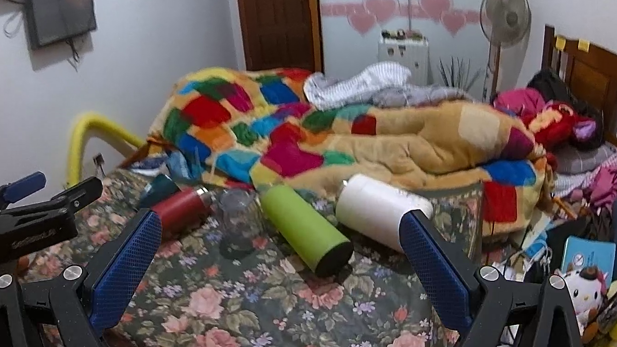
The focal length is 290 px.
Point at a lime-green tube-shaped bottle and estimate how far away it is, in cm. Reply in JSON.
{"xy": [310, 229], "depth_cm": 37.1}
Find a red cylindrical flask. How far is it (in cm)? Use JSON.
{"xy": [183, 206], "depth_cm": 46.5}
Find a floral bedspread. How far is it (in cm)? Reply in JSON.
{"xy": [268, 326], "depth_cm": 30.2}
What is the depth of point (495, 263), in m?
0.445
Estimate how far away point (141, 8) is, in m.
1.640
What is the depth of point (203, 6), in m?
2.380
